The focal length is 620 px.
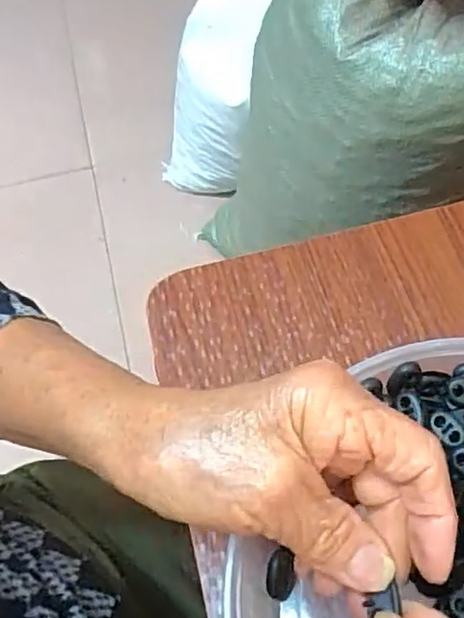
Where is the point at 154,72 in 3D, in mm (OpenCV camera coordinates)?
(-226, -754, 2051)

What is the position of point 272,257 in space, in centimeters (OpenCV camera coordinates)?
(2.8, -3.3, 39.7)

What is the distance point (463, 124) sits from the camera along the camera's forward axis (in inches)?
21.90

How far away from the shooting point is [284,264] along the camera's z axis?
0.394 m

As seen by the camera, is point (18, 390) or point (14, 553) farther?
point (14, 553)

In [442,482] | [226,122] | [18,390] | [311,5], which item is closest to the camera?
[442,482]

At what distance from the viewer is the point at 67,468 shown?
0.485 metres

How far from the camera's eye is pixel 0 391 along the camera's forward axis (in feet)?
0.897

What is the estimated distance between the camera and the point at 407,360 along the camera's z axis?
30.0cm

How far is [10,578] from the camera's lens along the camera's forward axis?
317mm

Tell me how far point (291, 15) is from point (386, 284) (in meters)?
0.389

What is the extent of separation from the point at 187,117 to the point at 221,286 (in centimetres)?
70.9

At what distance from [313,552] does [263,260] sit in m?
0.225

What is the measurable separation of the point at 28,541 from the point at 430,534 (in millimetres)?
241

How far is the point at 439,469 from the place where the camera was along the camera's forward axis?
7.73 inches

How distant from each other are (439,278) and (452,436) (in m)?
0.120

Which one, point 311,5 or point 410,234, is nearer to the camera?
point 410,234

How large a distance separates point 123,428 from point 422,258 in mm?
236

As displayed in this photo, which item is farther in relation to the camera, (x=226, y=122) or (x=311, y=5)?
(x=226, y=122)

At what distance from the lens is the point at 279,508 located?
7.56 inches

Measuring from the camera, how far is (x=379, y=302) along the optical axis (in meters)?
0.365

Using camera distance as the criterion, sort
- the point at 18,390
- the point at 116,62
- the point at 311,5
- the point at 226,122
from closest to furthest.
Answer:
the point at 18,390
the point at 311,5
the point at 226,122
the point at 116,62

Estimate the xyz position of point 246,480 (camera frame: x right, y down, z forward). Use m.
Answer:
(0.006, 0.053, 0.194)
